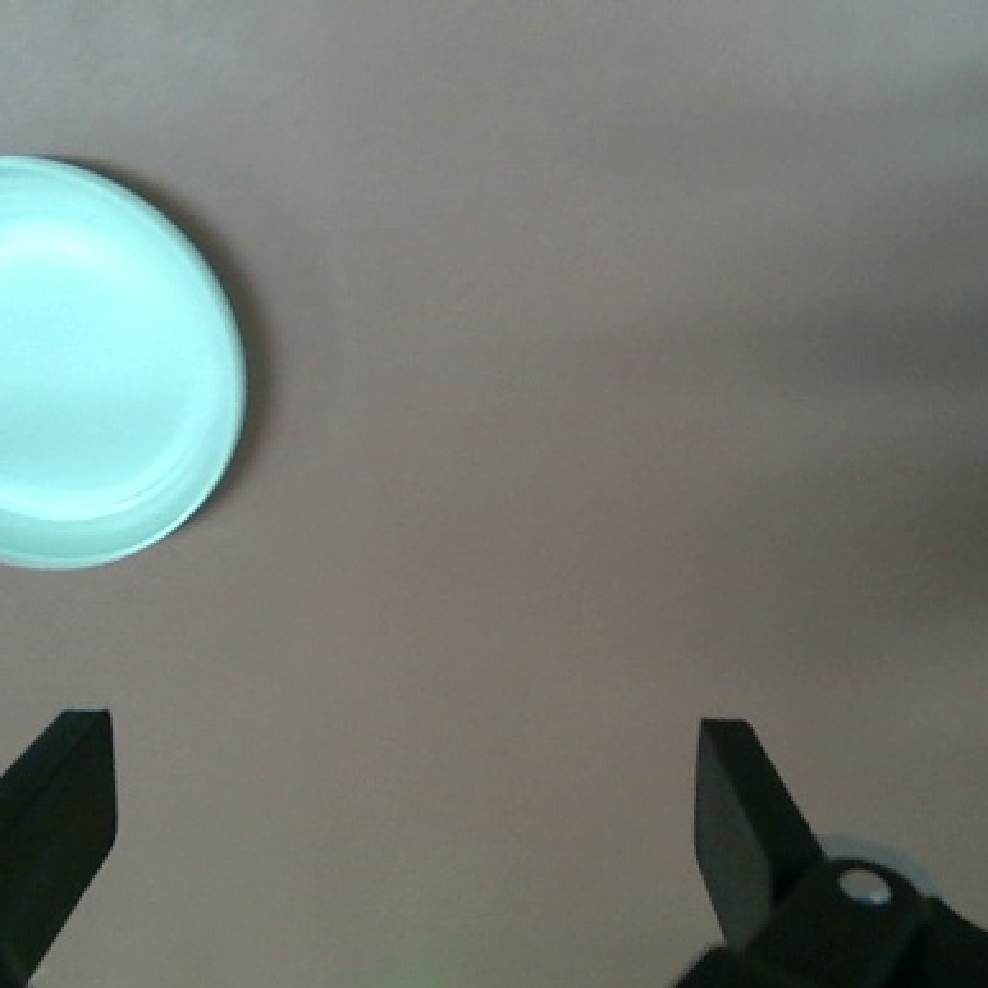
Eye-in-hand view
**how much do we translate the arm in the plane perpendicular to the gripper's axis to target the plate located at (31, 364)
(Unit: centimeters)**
Left by 20.4 centimetres, up by 5.1 centimetres.

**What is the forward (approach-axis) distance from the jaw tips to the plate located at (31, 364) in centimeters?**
32.5 centimetres.

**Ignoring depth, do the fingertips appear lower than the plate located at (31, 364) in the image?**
Yes.

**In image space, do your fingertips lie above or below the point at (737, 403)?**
Below.

